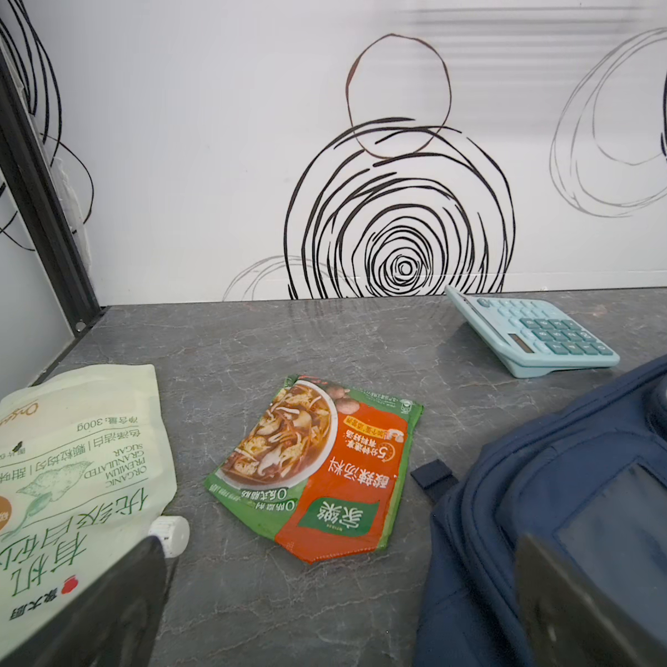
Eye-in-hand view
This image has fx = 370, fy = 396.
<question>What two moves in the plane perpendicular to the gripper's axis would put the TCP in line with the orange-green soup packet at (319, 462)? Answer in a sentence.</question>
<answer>It's 13 millimeters to the left and 104 millimeters down in the gripper's frame.</answer>
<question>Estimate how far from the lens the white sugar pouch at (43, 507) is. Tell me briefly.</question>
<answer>The white sugar pouch at (43, 507) sits about 239 millimeters away.</answer>
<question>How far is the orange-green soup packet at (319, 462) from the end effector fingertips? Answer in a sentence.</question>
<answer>The fingertips are 175 millimeters from the orange-green soup packet at (319, 462).</answer>
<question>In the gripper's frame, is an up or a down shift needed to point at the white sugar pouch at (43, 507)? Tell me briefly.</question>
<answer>Go down.</answer>
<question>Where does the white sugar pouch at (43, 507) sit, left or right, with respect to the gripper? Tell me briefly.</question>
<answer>Hmm, left.</answer>
